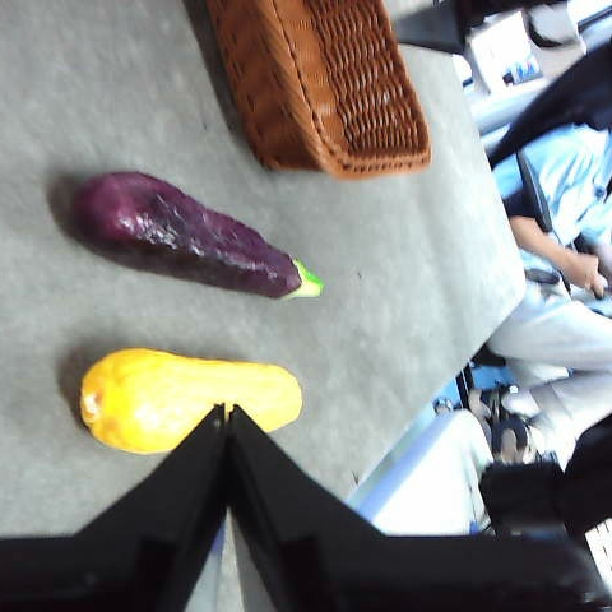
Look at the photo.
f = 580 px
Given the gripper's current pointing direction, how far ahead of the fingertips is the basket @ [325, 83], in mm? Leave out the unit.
396
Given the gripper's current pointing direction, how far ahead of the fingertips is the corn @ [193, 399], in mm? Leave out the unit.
101
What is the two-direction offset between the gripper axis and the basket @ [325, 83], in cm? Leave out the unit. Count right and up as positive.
(+8.1, +7.7)
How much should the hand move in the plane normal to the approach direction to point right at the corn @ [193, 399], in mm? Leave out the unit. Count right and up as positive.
(-14, -51)
